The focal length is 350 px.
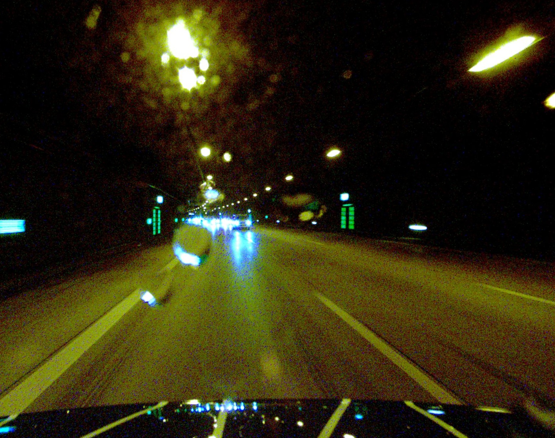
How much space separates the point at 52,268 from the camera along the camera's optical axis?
1055 centimetres

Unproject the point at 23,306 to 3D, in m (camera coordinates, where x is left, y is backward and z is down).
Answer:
(5.22, -6.58, 1.79)

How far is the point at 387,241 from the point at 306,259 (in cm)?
935

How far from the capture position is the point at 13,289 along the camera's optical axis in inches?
295

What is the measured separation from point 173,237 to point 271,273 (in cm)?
2262

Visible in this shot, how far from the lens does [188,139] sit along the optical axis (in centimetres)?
1465

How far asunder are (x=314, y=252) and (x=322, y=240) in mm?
7573

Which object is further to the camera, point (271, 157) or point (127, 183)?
point (271, 157)

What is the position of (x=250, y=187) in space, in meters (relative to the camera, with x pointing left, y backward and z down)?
(3.23, -40.06, -3.64)

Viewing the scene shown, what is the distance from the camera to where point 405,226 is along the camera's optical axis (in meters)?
21.7

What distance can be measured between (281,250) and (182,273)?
24.8 feet

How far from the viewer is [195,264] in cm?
1250

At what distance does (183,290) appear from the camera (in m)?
8.14

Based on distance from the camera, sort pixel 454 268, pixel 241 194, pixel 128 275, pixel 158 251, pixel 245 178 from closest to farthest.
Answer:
pixel 128 275 < pixel 454 268 < pixel 158 251 < pixel 245 178 < pixel 241 194

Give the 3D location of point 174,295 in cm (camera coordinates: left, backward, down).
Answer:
(229, -752, 168)

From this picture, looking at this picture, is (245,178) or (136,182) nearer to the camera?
(136,182)

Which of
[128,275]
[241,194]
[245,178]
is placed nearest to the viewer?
[128,275]

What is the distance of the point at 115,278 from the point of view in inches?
381

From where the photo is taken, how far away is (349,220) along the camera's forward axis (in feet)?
101

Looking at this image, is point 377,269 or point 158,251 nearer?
point 377,269

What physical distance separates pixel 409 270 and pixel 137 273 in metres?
8.10

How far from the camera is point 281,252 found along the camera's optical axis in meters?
16.1

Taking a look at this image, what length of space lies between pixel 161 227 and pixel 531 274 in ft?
92.0
